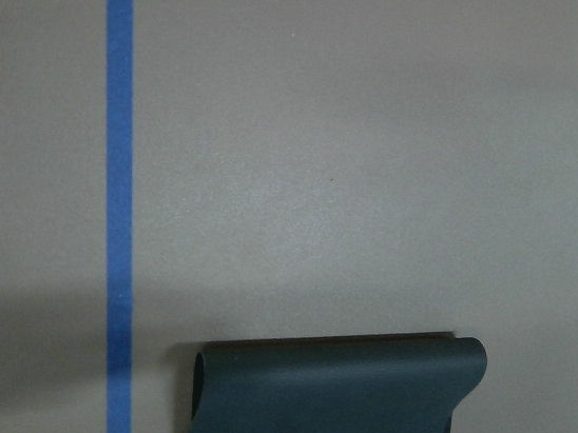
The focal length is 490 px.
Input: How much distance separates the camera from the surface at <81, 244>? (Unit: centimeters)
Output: 18.3 centimeters
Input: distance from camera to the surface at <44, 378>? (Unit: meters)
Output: 0.182 meters
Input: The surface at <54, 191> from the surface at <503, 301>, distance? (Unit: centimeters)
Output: 27.3 centimeters
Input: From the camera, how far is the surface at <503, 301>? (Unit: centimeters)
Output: 31.8 centimeters
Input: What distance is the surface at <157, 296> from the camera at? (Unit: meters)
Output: 0.201 meters
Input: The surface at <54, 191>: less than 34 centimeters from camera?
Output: yes
